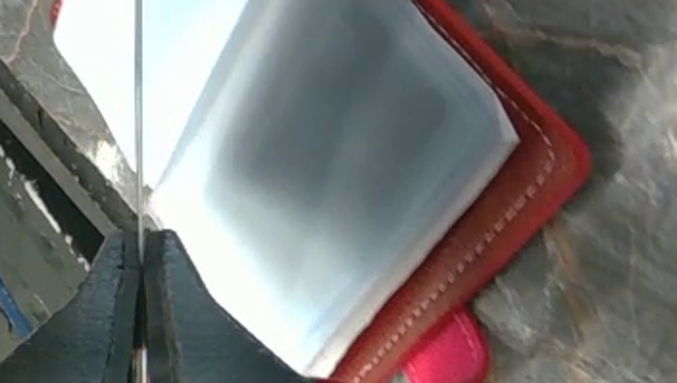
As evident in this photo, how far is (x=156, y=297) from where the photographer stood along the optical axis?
0.11m

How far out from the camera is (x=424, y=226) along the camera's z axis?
0.15 m

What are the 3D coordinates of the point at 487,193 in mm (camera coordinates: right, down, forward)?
(23, 0, 145)

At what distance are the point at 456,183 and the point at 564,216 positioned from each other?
0.02m

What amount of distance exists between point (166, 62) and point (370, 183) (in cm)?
7.6

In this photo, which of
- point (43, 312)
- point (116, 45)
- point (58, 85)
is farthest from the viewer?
point (43, 312)

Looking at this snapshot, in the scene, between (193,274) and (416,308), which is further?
(416,308)

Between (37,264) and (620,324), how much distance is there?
22.8 cm

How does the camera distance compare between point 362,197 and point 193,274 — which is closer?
point 193,274

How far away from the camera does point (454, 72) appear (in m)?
0.14

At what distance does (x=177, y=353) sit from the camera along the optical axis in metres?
0.09

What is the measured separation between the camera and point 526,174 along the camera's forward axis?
0.457ft

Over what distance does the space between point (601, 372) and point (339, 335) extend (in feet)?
0.16

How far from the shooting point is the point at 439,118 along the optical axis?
0.15 metres

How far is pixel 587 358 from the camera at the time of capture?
5.80 inches

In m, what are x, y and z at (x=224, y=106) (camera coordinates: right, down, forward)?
(-0.026, -0.019, 0.189)

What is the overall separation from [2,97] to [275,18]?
19.7 centimetres

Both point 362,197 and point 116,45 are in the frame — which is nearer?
point 362,197

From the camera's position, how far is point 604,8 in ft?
0.44

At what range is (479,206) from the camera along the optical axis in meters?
0.15

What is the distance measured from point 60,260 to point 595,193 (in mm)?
206

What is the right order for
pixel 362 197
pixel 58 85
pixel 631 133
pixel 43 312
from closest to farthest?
pixel 631 133
pixel 362 197
pixel 58 85
pixel 43 312

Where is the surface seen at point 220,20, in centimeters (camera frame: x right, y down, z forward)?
(-2.7, -3.9, 18.8)
